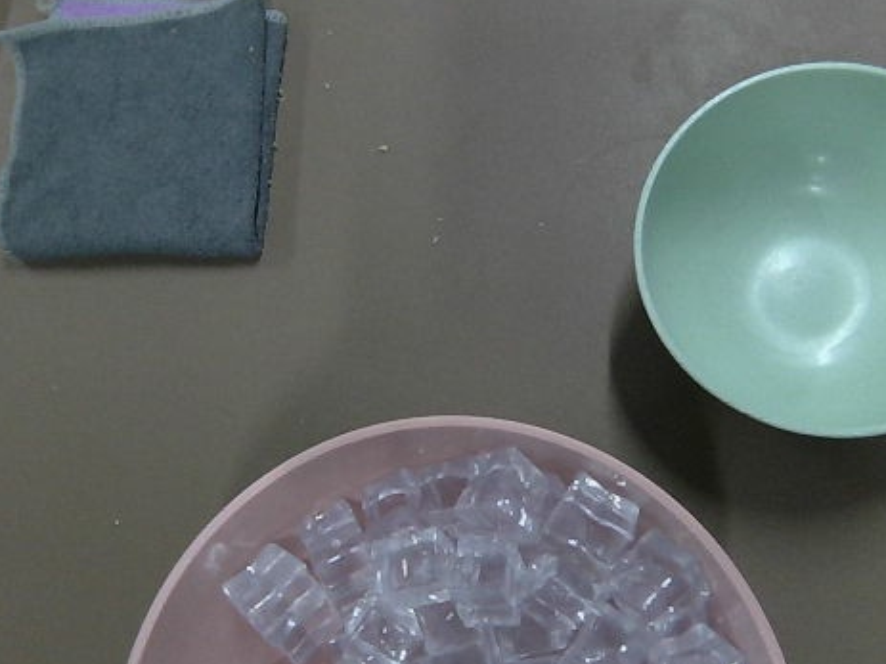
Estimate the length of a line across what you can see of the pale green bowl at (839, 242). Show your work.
Actual span ~ 13.4 cm
Opposite edges: (838, 64), (838, 435)
Apparent span = 435 - 64 = 371 px
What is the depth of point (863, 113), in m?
0.330
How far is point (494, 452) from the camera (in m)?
0.281
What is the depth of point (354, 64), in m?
0.406
